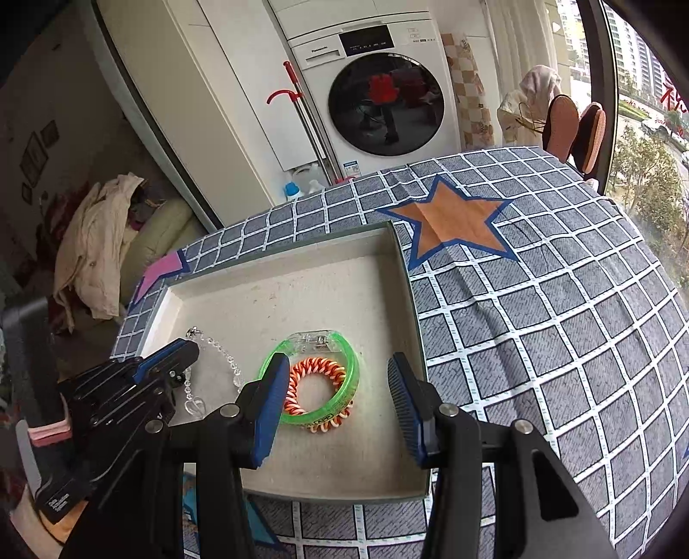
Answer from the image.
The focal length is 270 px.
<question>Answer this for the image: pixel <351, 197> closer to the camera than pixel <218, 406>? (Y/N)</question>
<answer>N</answer>
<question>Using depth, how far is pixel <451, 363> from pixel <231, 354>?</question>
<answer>about 7 inches</answer>
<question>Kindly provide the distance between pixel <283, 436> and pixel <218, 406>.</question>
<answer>about 3 inches</answer>
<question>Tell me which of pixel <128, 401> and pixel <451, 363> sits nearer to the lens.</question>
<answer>pixel <128, 401></answer>
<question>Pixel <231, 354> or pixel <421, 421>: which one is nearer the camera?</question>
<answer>pixel <421, 421></answer>
